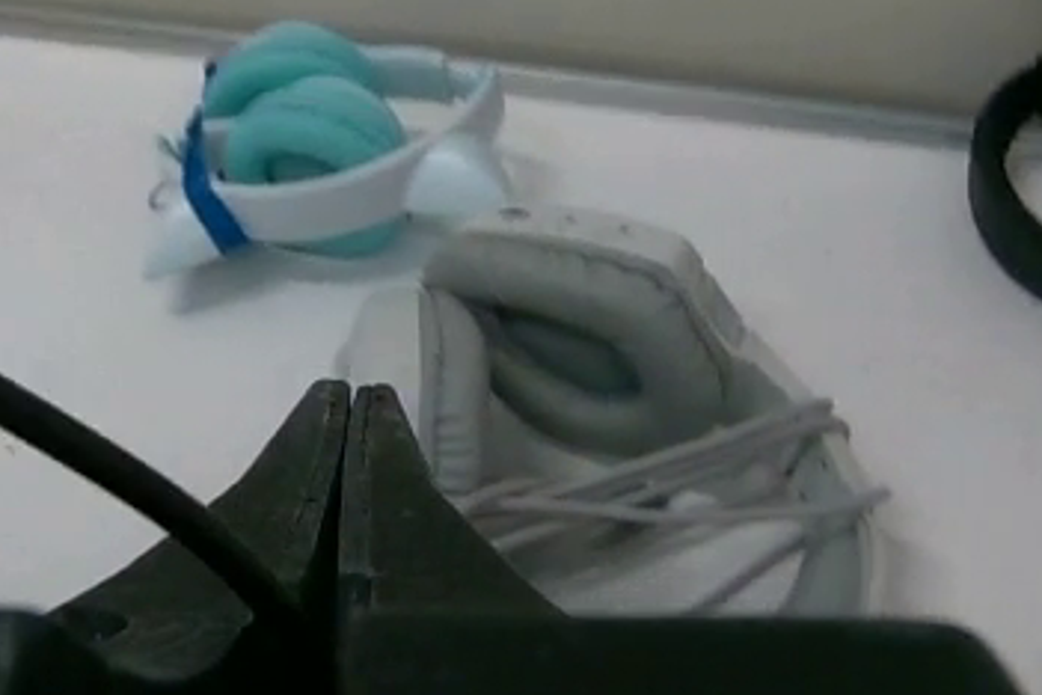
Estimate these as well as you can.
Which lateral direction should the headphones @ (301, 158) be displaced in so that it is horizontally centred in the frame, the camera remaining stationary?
right
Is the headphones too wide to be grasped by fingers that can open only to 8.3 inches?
no
